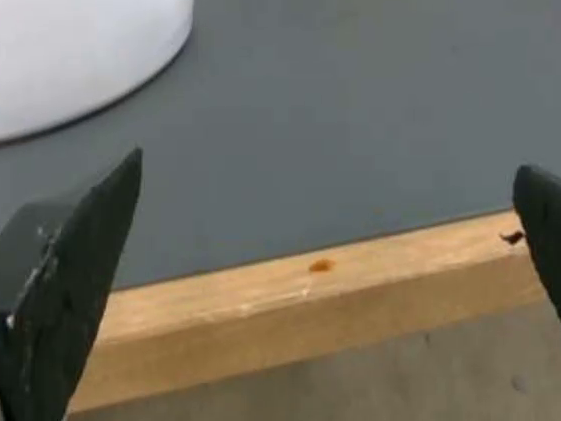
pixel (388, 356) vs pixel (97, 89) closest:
Pixel (97, 89).
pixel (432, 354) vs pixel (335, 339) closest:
Pixel (335, 339).
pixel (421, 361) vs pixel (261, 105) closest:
Pixel (261, 105).
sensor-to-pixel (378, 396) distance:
103.3 cm.
